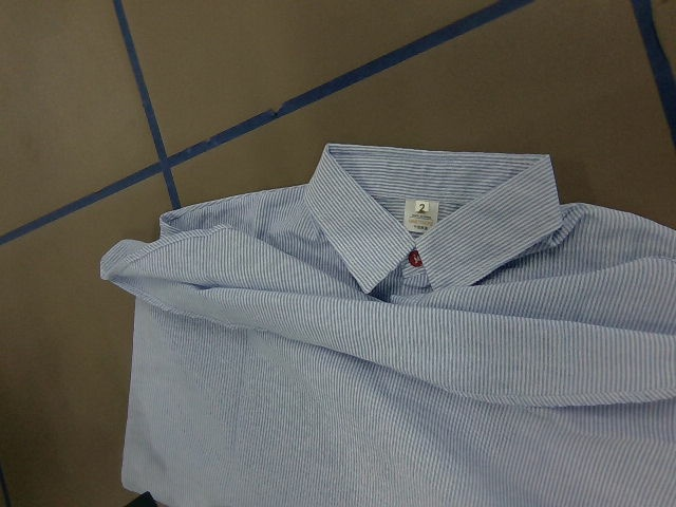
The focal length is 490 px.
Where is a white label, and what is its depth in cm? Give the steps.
Location: (420, 211)
Opposite edges: (419, 232), (421, 200)
Size in pixels = sqrt((421 - 419)^2 + (232 - 200)^2) = 32 px
Physical size: about 2.3 cm
Distance = focal length * physical size / size in pixels = 490 * 2.3 / 32 = 35.2 cm
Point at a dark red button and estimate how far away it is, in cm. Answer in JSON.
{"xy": [414, 258], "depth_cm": 34.8}
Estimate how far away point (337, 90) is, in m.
0.379
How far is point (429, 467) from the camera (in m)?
0.336
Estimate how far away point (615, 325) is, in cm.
29.2
